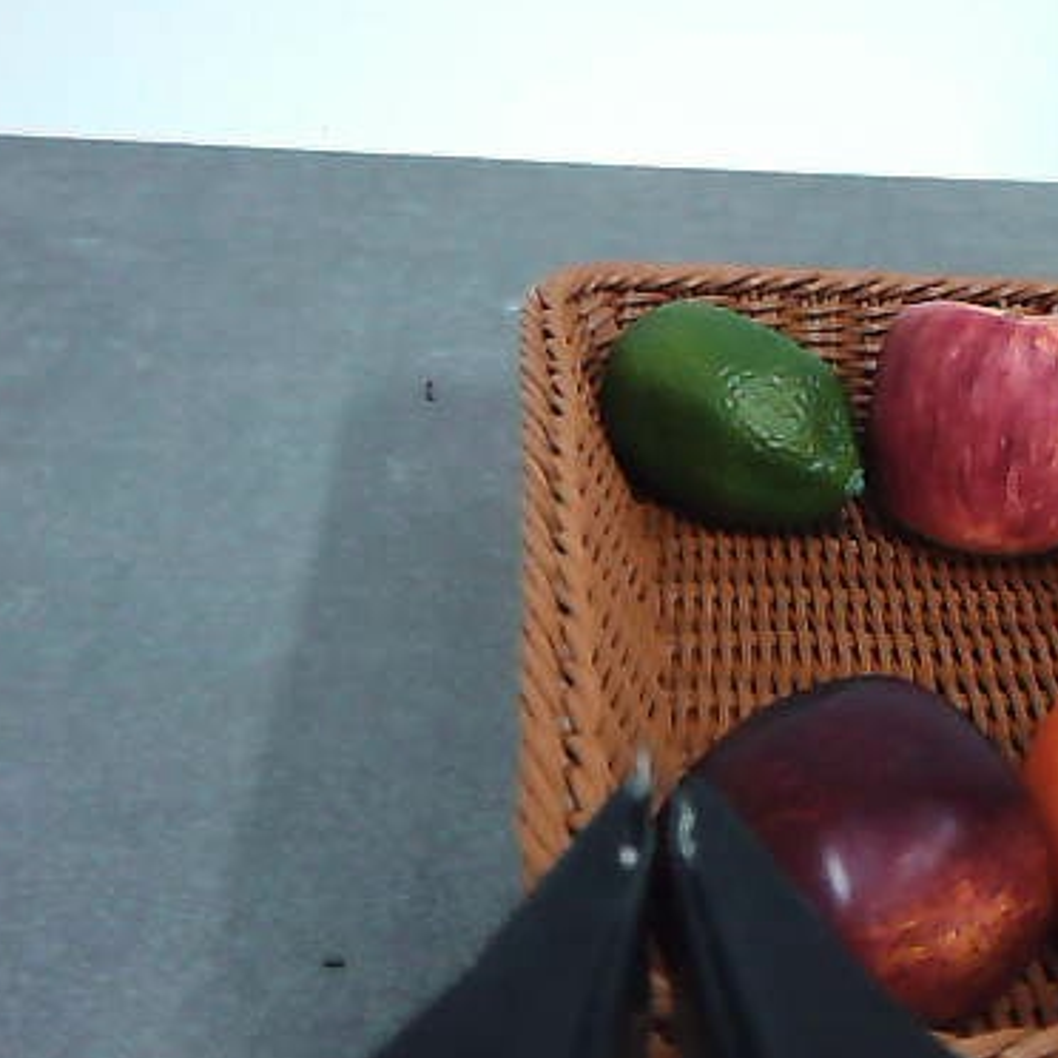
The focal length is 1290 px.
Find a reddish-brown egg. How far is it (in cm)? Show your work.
Location: (894, 837)
Opposite edges: (792, 697), (1024, 963)
Span in the image = sqrt((1024 - 792)**2 + (963 - 697)**2) = 353 px
Physical span ~ 5.7 cm
Depth = focal length * physical span / span in the image = 1290 * 5.7 / 353 = 20.8 cm
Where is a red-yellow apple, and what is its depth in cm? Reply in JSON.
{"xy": [999, 425], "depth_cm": 33.8}
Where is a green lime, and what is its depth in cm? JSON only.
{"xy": [729, 413], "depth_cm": 35.3}
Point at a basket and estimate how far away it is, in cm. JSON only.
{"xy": [584, 570], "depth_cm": 26.3}
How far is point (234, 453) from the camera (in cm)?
42.2
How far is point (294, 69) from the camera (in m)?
0.675
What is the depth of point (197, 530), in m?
0.382
